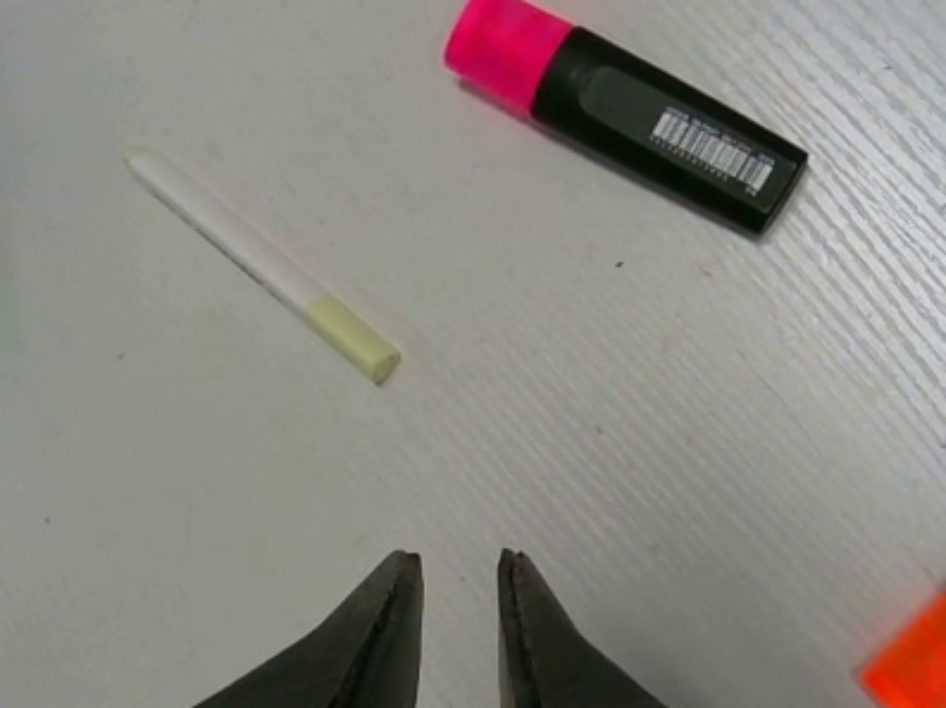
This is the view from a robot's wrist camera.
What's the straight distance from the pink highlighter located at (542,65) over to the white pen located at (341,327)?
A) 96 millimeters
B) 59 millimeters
A
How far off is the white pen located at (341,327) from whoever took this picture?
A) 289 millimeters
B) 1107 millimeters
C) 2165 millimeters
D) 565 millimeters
A
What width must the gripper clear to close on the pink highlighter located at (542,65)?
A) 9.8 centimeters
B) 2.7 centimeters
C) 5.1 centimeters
B
